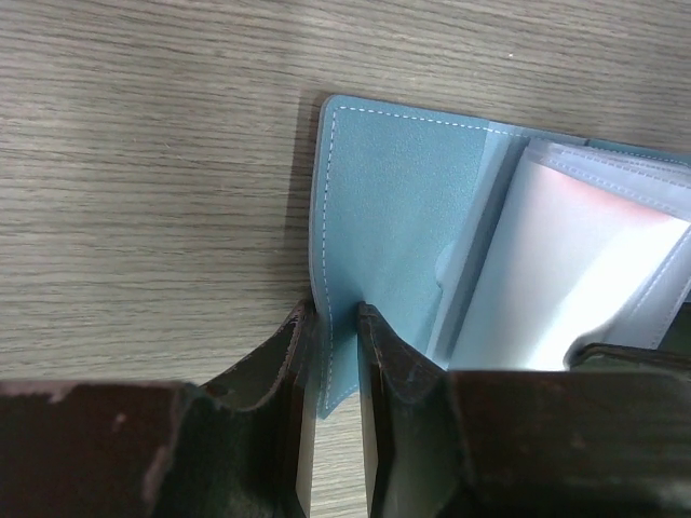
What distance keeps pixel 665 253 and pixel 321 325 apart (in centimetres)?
12.0

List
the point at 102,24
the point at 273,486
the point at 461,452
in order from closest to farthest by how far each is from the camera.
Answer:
the point at 461,452, the point at 273,486, the point at 102,24

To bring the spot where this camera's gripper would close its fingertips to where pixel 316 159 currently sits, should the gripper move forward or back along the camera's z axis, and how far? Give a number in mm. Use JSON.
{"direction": "back", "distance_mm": 18}

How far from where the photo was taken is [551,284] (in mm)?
146

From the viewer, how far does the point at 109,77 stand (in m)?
0.109

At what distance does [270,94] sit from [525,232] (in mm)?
96

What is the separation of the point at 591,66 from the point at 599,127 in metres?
0.023

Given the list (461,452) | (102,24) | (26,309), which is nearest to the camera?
(461,452)

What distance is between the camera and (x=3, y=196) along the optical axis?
0.113 metres

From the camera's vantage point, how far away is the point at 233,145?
0.124 metres

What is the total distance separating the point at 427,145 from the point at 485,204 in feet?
0.112

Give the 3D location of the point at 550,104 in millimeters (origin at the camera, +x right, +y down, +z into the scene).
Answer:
(71, -55, 147)

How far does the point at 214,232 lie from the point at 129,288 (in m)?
0.032

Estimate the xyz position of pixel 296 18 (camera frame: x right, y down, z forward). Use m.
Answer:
(-0.014, -0.067, 0.116)

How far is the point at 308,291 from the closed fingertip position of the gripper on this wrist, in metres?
0.013

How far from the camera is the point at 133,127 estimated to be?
0.115 metres

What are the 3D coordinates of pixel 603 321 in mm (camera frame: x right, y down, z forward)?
(92, 21, 150)

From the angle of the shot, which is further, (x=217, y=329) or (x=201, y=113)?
(x=217, y=329)

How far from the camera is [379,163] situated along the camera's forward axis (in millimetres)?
136

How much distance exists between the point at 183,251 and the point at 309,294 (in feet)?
0.147

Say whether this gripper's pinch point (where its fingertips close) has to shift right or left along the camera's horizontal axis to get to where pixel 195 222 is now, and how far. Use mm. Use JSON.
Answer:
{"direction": "left", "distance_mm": 43}

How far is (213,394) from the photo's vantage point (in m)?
0.071

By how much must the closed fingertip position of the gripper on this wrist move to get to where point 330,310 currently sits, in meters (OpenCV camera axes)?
(-0.002, -0.001, 0.004)

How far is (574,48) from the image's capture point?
14.1cm

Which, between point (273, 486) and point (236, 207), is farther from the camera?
point (236, 207)

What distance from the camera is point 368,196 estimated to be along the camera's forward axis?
0.458 feet
